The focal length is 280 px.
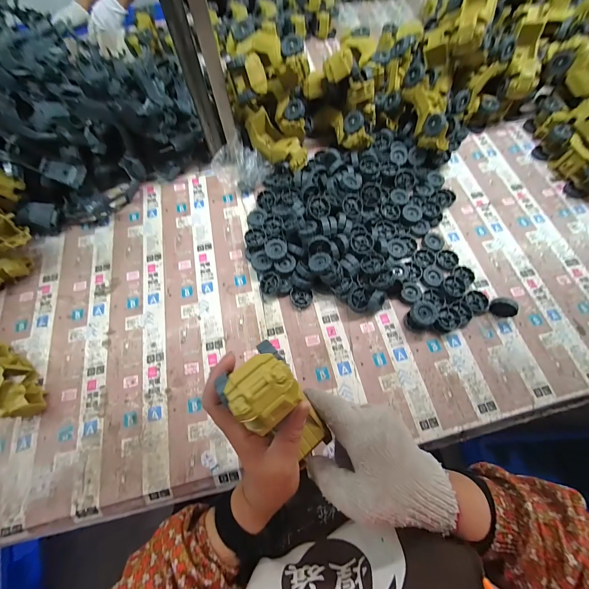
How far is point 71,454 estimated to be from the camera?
1.321 ft

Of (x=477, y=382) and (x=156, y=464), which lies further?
(x=477, y=382)

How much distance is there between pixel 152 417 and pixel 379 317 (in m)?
0.390

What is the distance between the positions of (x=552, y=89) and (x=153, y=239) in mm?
963

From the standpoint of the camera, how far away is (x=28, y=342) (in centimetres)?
47.1

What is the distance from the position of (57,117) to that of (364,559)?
0.816 metres

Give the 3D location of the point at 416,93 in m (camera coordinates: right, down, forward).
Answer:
(0.241, -0.397, 0.550)

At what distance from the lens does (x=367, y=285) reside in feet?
1.555

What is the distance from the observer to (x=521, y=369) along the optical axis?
439 mm

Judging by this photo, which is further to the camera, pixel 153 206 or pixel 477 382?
pixel 153 206

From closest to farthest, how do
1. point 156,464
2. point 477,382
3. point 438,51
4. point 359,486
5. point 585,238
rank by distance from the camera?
point 359,486 < point 156,464 < point 477,382 < point 585,238 < point 438,51

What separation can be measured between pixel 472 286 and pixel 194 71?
0.590 m

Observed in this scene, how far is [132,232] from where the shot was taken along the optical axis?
21.42 inches

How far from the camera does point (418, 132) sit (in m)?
0.566

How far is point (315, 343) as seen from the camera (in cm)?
45.3

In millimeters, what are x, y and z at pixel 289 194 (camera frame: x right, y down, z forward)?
(-10, -196, 547)

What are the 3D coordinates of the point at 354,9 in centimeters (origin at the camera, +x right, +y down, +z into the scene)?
(18.3, -87.4, 85.3)

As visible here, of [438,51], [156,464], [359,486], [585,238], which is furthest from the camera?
[438,51]

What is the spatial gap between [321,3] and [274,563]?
113.7 cm

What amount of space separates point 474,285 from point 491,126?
0.430m

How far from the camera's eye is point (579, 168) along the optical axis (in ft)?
1.787

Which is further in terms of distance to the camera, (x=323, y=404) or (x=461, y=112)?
(x=461, y=112)

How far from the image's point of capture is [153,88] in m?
0.566
